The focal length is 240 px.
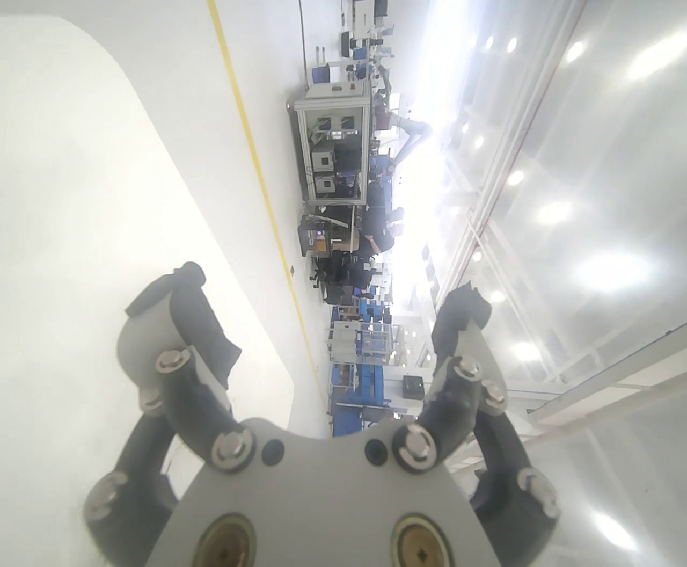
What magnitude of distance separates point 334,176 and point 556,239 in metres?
3.923

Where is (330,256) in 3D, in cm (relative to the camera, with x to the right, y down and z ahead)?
(0.6, -39.4, 372.6)

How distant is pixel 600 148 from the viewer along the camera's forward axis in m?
3.370

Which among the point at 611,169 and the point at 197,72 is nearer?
the point at 197,72

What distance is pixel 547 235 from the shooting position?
13.764 ft

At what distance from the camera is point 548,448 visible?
4047mm

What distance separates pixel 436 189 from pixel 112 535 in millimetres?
7370

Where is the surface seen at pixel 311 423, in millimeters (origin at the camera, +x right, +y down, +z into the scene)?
(-337, 2467, 4156)

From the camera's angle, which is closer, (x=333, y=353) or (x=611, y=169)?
(x=611, y=169)

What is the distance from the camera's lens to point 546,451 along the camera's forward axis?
405.4 centimetres

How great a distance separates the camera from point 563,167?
12.848 ft

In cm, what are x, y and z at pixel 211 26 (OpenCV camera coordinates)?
(-67.0, -143.1, 134.6)

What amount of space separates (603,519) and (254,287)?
5.418 meters

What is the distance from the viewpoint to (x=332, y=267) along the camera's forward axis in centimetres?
380.0

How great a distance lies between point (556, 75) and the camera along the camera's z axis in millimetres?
3975

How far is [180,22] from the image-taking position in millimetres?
1128

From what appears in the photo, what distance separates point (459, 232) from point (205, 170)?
6.390 m

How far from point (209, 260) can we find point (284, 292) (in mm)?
2287

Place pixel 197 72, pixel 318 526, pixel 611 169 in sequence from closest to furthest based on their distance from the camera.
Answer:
pixel 318 526
pixel 197 72
pixel 611 169

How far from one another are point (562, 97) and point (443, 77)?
2903 mm

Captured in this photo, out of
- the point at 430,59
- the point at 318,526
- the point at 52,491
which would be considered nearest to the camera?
the point at 318,526

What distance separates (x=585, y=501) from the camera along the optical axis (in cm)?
343.1

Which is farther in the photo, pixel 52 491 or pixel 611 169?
pixel 611 169
